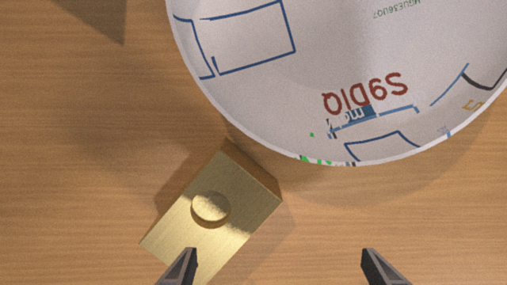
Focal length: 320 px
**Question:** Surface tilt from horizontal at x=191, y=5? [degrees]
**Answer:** 57

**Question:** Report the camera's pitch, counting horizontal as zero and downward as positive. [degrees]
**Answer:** 79

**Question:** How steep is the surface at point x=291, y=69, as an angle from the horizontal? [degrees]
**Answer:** 0

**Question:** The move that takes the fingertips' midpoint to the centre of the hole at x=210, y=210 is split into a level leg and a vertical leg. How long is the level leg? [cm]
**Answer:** 3.3

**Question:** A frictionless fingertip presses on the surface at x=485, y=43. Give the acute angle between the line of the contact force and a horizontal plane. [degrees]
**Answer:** 32

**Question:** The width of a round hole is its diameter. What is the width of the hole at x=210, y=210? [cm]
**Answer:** 2.1

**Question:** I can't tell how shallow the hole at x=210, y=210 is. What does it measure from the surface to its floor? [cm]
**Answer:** 0.6

